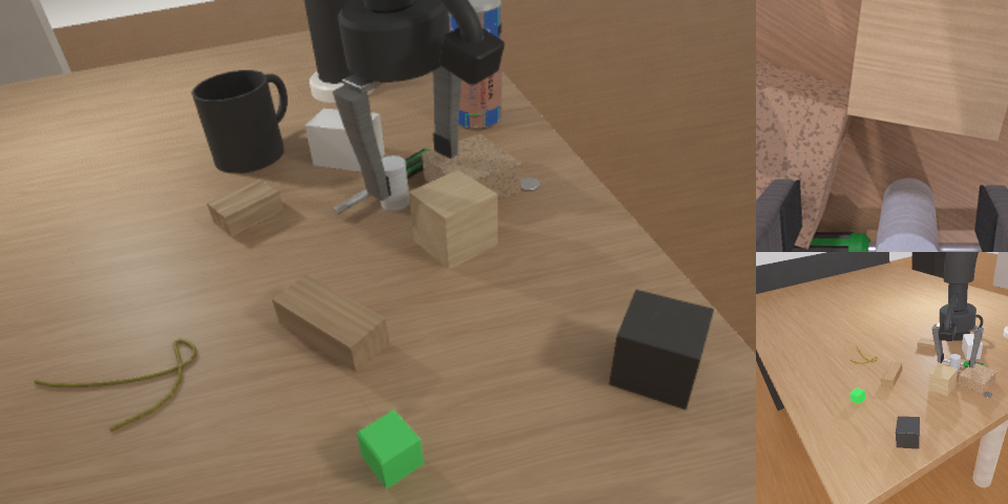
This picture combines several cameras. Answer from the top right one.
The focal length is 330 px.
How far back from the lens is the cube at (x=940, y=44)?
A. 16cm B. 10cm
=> B
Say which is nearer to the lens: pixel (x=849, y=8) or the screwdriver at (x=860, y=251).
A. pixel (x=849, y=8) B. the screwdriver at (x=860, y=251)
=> A
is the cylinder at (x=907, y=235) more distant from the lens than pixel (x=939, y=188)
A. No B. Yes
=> A
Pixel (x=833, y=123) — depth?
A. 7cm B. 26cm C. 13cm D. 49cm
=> C
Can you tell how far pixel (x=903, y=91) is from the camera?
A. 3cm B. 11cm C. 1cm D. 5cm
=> B
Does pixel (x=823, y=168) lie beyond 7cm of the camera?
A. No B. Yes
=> B
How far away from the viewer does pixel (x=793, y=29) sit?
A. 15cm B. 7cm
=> A
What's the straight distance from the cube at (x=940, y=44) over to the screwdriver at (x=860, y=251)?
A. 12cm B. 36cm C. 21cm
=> A
